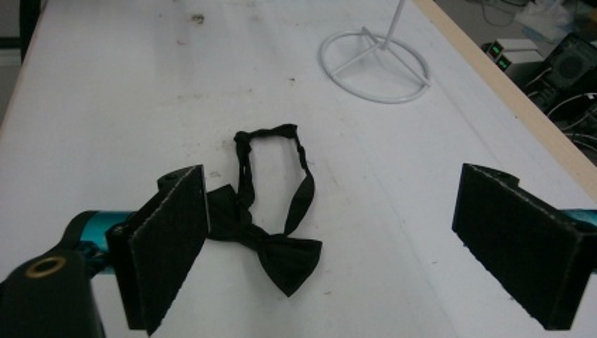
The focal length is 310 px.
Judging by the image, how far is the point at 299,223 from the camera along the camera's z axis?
0.21 meters

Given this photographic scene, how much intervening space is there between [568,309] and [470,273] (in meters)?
0.19

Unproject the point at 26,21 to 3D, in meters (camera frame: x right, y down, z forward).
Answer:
(-0.317, -0.171, 0.353)

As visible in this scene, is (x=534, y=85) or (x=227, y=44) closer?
(x=227, y=44)

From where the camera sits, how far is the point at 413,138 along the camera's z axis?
0.31 meters

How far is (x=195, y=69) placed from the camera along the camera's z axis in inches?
12.77

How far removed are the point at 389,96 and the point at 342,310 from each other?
0.23 metres

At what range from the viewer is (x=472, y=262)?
0.777 ft

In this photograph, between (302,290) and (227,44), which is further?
(227,44)

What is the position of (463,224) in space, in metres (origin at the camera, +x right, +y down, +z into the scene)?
(0.052, 0.017, 0.095)

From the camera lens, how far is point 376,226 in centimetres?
24.5

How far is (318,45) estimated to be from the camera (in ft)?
1.25

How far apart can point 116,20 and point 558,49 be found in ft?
5.03

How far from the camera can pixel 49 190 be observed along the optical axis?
0.23 m

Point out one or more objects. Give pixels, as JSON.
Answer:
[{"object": "bow tie", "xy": [272, 233]}]

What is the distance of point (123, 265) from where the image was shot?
0.196ft

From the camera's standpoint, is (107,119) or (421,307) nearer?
(421,307)

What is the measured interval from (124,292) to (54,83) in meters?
0.32
